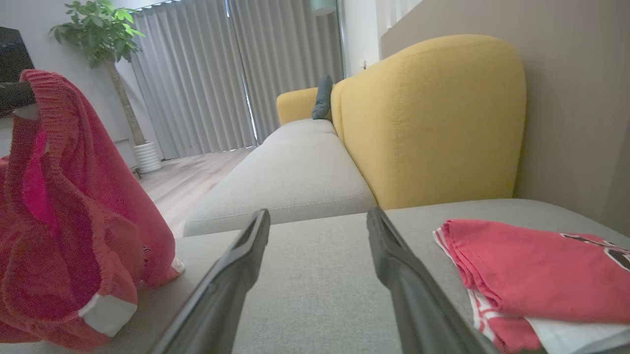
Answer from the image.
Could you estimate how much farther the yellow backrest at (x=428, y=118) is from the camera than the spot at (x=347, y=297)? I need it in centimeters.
23.5 cm.
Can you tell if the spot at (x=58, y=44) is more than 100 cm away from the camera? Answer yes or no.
Yes.
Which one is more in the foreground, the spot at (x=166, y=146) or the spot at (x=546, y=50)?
The spot at (x=546, y=50).
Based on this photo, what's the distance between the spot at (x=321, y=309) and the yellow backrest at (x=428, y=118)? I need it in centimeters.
44.3 cm.
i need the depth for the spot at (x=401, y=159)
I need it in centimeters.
55.3 cm.
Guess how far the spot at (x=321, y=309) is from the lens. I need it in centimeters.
26.1 cm.
